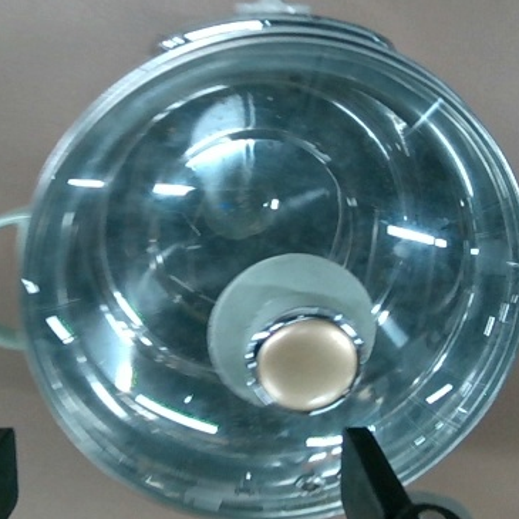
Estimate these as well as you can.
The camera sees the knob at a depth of twenty centimetres.
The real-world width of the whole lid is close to twenty-four centimetres.
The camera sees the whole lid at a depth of twenty-one centimetres.
